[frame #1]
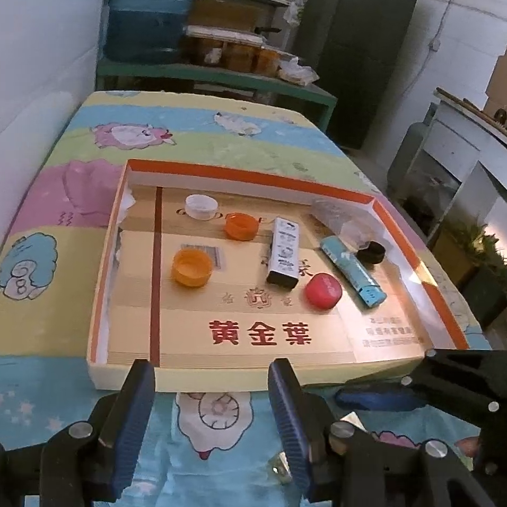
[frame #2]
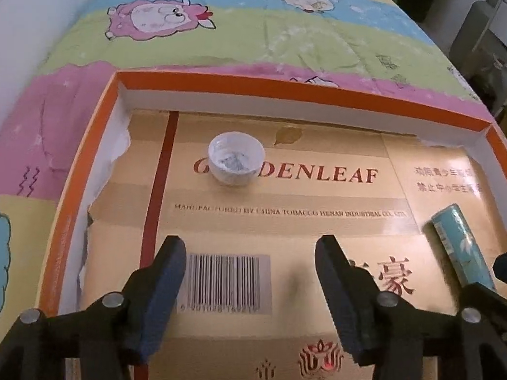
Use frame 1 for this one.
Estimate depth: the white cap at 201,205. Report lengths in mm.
Around 302 millimeters.
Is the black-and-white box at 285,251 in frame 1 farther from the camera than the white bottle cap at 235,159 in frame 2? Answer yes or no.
Yes.
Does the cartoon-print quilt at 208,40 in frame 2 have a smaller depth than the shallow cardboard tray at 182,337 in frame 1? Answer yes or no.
No.
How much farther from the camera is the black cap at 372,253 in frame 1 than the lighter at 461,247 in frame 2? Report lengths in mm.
165 millimeters.
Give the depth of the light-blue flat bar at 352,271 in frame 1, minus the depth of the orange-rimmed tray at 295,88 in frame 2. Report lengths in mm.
102 millimeters.
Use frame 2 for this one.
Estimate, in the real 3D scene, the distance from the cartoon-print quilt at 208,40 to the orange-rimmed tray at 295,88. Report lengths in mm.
Around 121 millimeters.
